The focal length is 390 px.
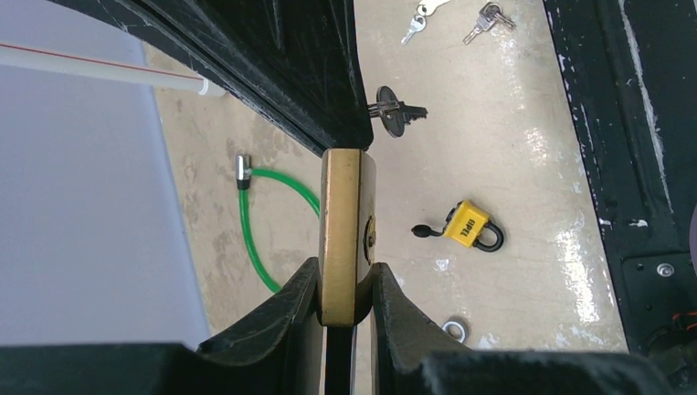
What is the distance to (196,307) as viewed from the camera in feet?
2.643

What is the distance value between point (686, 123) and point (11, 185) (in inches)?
34.51

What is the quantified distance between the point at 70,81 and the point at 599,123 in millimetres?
834

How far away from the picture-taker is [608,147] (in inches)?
14.70

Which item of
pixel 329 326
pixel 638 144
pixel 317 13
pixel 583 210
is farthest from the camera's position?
pixel 583 210

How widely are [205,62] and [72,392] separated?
0.329 feet

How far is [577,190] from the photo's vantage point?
39.6 cm

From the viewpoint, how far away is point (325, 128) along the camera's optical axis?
4.52 inches

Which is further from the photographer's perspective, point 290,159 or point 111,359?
point 290,159

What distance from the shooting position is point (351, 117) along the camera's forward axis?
0.118 meters

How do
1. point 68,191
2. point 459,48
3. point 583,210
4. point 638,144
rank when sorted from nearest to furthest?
point 638,144 → point 583,210 → point 459,48 → point 68,191

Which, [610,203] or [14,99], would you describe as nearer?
[610,203]

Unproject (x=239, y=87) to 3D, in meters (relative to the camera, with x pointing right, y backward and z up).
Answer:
(-0.031, -0.116, 0.032)

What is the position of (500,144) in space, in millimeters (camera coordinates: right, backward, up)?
(172, -436, 59)

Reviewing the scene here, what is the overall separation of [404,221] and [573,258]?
0.666ft

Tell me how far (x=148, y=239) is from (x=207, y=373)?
0.835m

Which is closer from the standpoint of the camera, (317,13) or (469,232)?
(317,13)

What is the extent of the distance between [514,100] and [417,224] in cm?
18.9

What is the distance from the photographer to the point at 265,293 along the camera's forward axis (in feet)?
2.244

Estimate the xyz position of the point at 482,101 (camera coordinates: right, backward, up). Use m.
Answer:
(0.154, -0.443, 0.110)

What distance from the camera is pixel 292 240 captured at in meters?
0.634

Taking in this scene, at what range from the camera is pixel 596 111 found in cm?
37.6

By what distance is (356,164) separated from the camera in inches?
3.88
